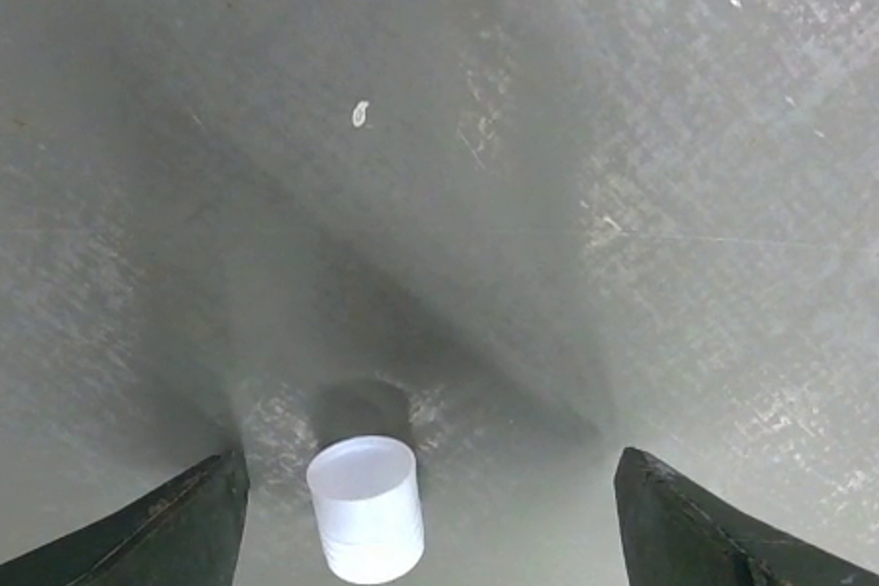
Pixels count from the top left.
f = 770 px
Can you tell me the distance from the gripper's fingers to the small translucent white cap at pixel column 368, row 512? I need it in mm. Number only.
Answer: 17
